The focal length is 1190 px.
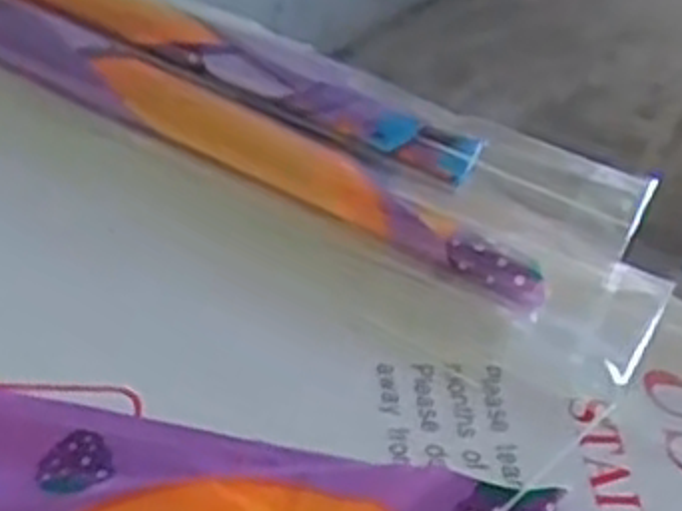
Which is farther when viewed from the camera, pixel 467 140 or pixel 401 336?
pixel 467 140

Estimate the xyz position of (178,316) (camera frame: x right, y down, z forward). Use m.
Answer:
(-0.091, 0.034, 0.666)

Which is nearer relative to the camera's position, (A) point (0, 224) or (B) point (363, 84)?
(A) point (0, 224)

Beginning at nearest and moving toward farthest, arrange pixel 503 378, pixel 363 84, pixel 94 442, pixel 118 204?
pixel 94 442 → pixel 503 378 → pixel 118 204 → pixel 363 84

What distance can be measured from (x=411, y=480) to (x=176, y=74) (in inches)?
13.12

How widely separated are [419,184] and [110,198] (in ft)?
0.612

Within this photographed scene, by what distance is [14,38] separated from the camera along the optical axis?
795mm

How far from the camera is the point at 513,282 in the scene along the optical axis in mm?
673

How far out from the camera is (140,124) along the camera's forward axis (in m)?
0.748

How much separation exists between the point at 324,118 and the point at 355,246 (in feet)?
0.345

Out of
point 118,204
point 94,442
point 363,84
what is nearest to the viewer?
point 94,442

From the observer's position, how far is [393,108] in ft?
2.526

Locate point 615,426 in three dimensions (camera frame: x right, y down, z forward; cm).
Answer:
(14.1, 8.8, 62.1)

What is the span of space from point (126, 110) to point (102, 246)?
11.0cm

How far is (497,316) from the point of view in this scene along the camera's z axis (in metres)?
0.659

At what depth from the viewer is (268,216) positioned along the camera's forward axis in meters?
0.706

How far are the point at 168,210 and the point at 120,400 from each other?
0.464 feet

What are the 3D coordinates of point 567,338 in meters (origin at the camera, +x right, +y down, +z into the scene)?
(0.123, 0.045, 0.655)

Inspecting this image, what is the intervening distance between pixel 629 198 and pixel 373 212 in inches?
6.40

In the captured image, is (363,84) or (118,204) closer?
(118,204)

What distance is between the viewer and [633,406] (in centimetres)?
62.9

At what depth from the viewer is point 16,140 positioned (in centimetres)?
72.1

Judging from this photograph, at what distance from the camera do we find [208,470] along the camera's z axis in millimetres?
559
